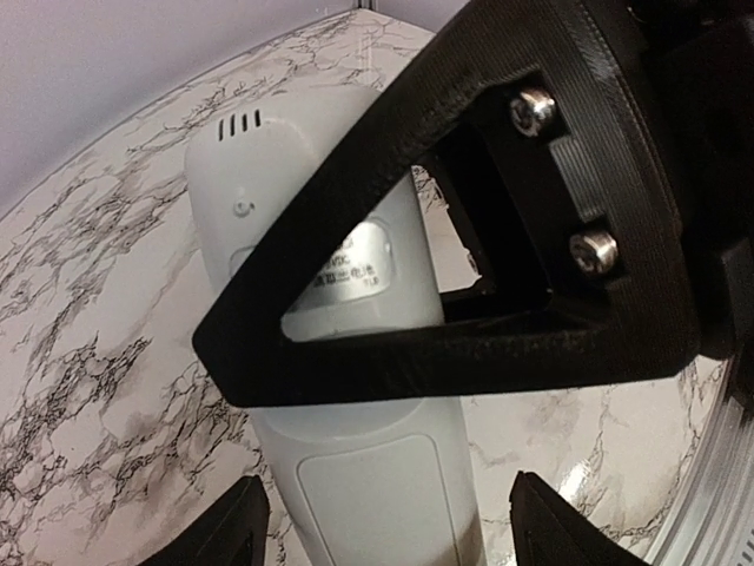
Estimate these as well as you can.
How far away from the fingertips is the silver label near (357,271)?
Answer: about 2.5 in
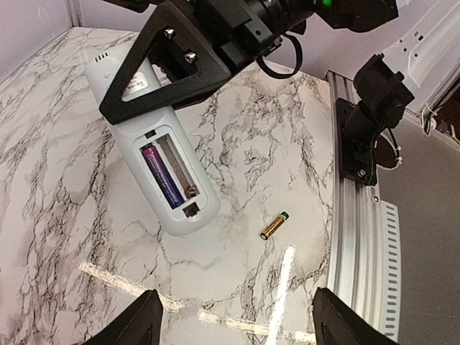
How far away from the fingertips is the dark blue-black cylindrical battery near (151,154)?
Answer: about 4.1 in
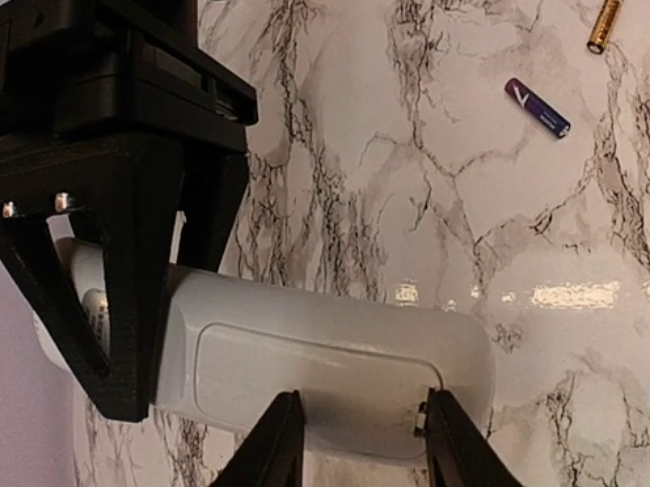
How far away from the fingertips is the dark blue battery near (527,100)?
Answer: about 7.2 in
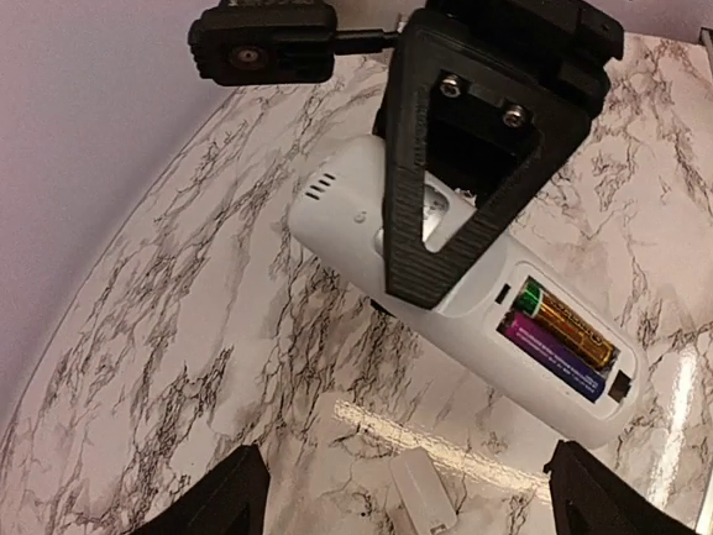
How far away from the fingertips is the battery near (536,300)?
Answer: about 2.6 in
